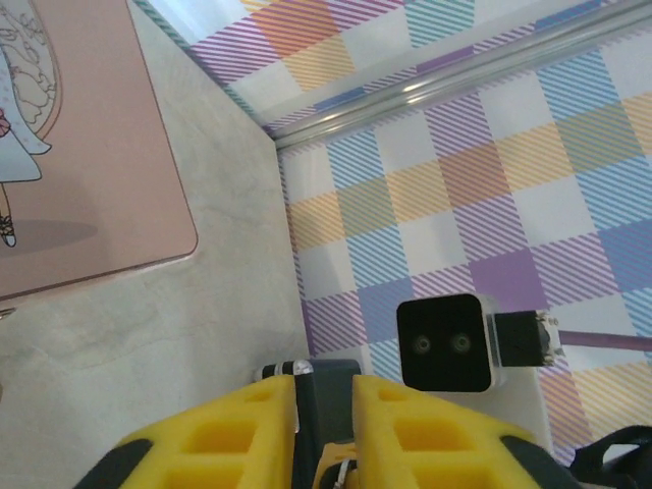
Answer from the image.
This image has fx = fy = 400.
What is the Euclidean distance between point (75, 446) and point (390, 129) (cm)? Roughly 62 centimetres.
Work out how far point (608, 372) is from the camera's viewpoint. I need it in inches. Roughly 20 inches.
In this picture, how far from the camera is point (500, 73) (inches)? Roughly 25 inches.
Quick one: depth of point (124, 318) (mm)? Roughly 280 millimetres.
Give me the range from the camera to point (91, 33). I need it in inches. Roughly 8 inches.
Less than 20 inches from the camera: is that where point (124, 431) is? Yes.
